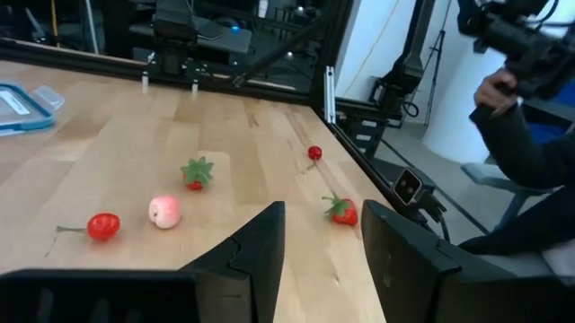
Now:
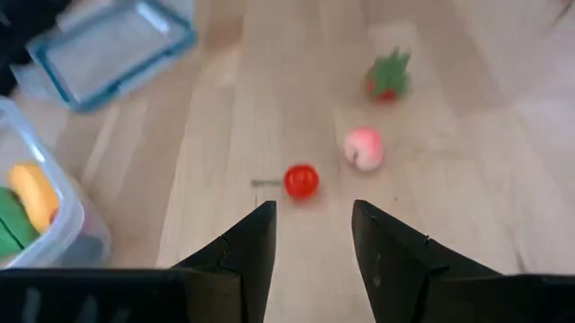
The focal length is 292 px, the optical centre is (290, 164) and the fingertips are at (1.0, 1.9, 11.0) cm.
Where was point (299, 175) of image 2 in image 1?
[103, 219]
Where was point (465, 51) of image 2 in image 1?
[255, 174]
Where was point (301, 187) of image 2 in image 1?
[102, 229]
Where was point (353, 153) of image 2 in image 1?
[154, 213]
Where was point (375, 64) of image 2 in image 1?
[188, 164]
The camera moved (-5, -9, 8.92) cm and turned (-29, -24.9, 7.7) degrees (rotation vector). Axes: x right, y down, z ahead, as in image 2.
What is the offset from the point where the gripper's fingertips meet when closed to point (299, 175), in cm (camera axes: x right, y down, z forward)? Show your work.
Same point in image 1: (103, 219)
Lens distortion: small
Without the rotation = (103, 219) rotated by (29, 24.9, -7.7) degrees = (248, 82)
Disparity in y = 82 - 175 = -93 px
Pixels from centre = 82 - 164 = -82 px
Depth = (focal length * move down - pixels from centre * move ahead) / disparity = (292 * (-9) - (-82) * 8.92) / (-93) = (-2628 - (-731.44)) / (-93) = -1896.56 / (-93) = 20.4 cm
Right of the camera = (x - centre x) * depth / focal length = (299 - 290) * 20.4 / 292 = 0.6 cm
Down from the camera = (y - centre y) * depth / focal length = (175 - 164) * 20.4 / 292 = 0.8 cm
From the fingertips = (right, down, depth) - fingertips = (0.6, 0.8, 20.4) - (1.0, 1.9, 11.0) = (-0.4, -1.1, 9.4) cm
Is that point where the fingertips would close? no
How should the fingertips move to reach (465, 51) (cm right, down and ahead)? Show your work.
Same point in image 1: (255, 174)
Lens distortion: small
Without the rotation = (255, 174) rotated by (29, 24.9, -7.7) degrees = (382, 5)
Disparity in x = 382 - 465 = -83 px
Pixels from centre = 382 - 290 = 92 px
Depth = (focal length * move right - pixels from centre * move ahead) / disparity = (292 * (-5) - 92 * 8.92) / (-83) = (-1460 - 820.64) / (-83) = -2280.64 / (-83) = 27.5 cm
Right of the camera: about 16.8 cm
Down from the camera: about -10.8 cm
From the fingertips = (right, down, depth) - fingertips = (16.8, -10.8, 27.5) - (1.0, 1.9, 11.0) = (15.8, -12.7, 16.5) cm
Is that point where the fingertips would close? no
